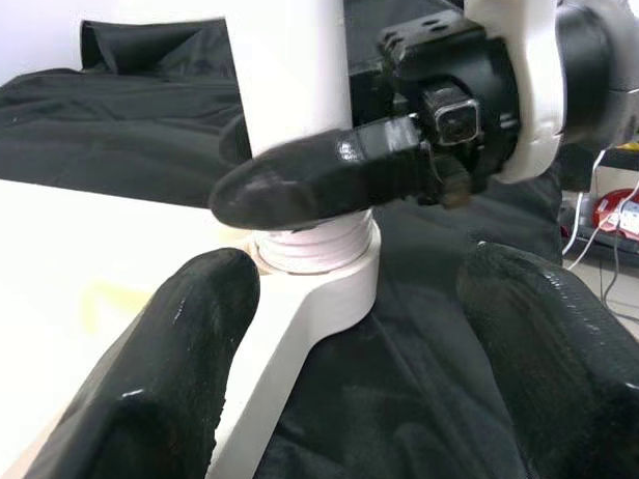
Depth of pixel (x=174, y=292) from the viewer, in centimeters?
7.2 centimeters

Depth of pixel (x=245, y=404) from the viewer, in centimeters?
11.7 centimeters

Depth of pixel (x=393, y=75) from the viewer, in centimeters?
12.6 centimeters

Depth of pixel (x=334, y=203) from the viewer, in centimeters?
12.2 centimeters

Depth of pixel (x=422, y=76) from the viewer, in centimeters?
12.1 centimeters

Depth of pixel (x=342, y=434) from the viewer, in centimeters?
13.4 centimeters

